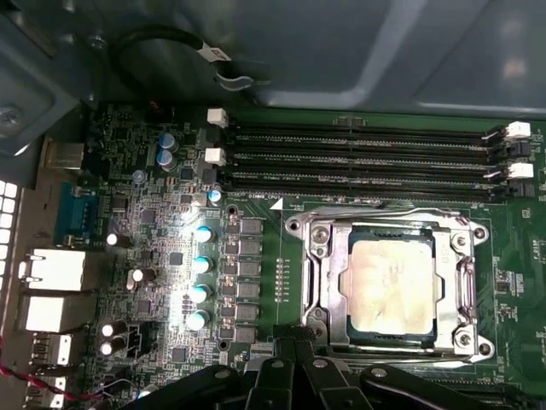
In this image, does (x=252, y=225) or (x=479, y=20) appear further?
(x=252, y=225)

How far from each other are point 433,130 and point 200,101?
124mm

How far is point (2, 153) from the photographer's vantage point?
0.421 feet

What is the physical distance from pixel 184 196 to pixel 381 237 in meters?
0.10

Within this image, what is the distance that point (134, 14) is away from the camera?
12.0 cm

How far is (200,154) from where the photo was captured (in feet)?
0.58

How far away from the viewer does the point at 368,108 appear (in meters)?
0.18

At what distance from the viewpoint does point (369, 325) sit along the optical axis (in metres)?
0.16

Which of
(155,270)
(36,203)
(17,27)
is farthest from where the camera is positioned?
(155,270)

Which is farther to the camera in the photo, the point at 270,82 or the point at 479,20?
the point at 270,82

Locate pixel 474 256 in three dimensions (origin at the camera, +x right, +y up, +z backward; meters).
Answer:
(0.102, -0.024, -0.169)

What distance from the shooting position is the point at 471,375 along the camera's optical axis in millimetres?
160

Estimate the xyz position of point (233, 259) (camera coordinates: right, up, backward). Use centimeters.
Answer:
(-2.0, -2.5, -16.8)

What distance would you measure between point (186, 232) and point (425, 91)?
0.14 meters

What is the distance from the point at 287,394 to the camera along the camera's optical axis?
3.48 inches

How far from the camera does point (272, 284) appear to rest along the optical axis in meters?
0.17

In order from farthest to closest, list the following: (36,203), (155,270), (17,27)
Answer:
1. (155,270)
2. (36,203)
3. (17,27)

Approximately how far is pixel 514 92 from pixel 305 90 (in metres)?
0.10

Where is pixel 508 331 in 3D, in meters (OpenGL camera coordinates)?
(0.115, -0.060, -0.163)

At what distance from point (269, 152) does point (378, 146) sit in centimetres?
5.7

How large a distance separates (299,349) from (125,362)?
89 mm

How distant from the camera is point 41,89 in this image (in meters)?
0.12

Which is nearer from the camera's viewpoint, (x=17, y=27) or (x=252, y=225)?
(x=17, y=27)
